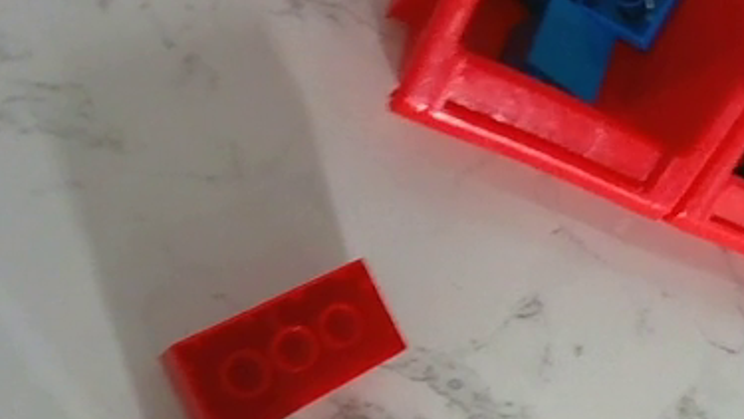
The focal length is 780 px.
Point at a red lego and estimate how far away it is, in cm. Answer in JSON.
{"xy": [260, 366], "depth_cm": 21.8}
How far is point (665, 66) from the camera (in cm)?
31.1
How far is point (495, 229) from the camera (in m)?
0.297
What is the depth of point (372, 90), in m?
0.286
